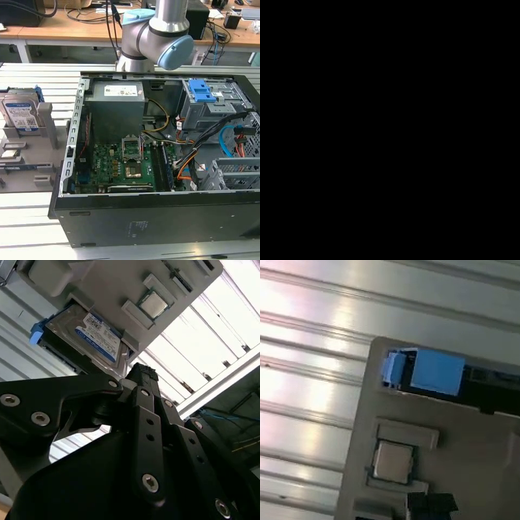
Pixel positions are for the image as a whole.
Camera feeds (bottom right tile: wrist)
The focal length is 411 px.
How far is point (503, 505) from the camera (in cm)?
36.9
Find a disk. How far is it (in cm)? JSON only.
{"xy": [434, 373], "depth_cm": 21.9}
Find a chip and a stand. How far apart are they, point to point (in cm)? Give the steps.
Chip: at (391, 461), depth ≈ 35.8 cm
Stand: at (486, 454), depth ≈ 37.0 cm
Gap in the image plane ≈ 8.6 cm
Depth gap = 37.0 - 35.8 = 1.2 cm
Distance = sqrt(gap in the image plane^2 + depth gap^2) = sqrt(8.6^2 + 1.2^2) = 8.7 cm
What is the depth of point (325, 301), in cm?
38.0
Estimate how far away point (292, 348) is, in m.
0.38
